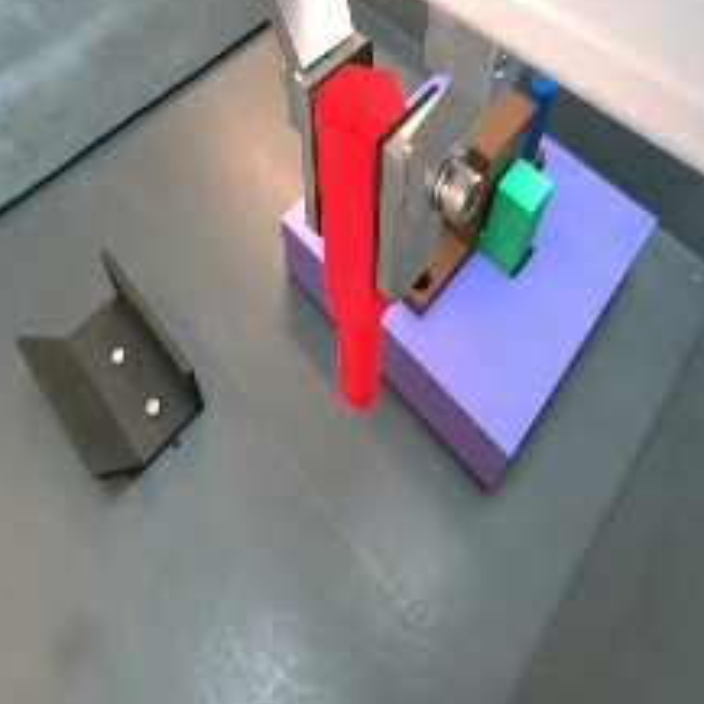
**I'd like the distance from the camera to point (173, 180).**
50.7 centimetres

**Checking: how far is point (345, 189) from my camera right now?**
13.1 centimetres

**Less than 65 centimetres from the camera: is that where point (277, 637) is? Answer yes or no.**
yes

**Is point (472, 462) or point (387, 160) the nearer one?**
point (387, 160)

**What's the camera's distance to point (309, 413)?**
41.0 centimetres

